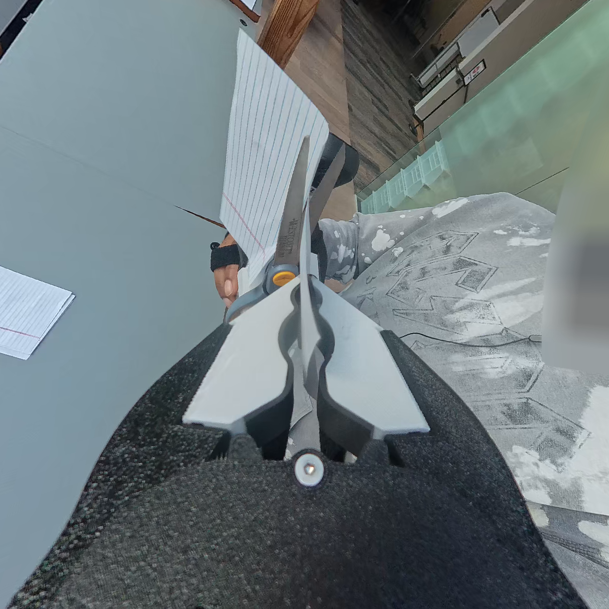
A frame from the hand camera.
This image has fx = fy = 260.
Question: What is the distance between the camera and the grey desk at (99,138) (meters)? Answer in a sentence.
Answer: The z-distance from the camera to the grey desk at (99,138) is 0.658 m.

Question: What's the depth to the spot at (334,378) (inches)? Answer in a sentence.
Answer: The camera sees the spot at (334,378) at a depth of 3.0 in.

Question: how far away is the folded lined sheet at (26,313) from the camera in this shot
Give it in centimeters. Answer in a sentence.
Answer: The z-distance from the camera to the folded lined sheet at (26,313) is 47.4 cm.

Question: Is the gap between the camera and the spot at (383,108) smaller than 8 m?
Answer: yep

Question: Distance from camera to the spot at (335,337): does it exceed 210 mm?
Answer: nope

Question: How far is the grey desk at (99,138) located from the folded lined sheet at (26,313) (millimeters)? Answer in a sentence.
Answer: The distance of the grey desk at (99,138) from the folded lined sheet at (26,313) is about 481 mm.

